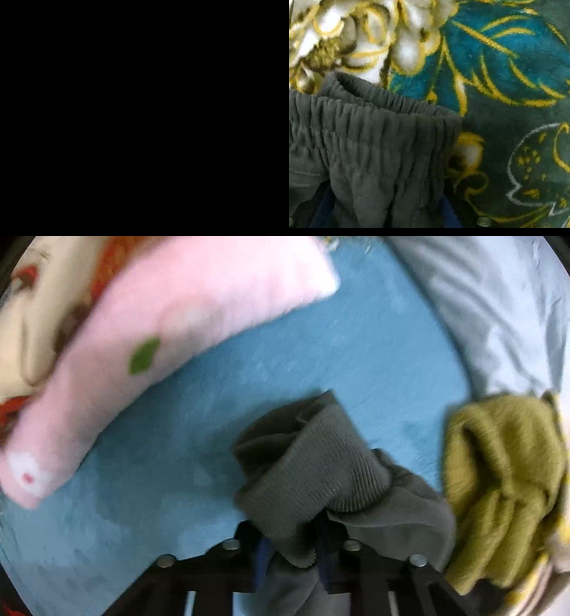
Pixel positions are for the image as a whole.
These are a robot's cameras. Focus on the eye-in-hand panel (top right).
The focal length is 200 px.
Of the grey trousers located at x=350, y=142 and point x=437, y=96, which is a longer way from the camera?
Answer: Point x=437, y=96.
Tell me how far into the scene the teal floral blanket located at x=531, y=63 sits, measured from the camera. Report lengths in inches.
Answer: About 5 inches.
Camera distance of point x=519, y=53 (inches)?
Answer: About 5 inches.
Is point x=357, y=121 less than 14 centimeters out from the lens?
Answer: Yep.
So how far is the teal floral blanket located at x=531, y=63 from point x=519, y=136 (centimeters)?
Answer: About 5 centimeters.
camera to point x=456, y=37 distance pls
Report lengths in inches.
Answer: About 5 inches.
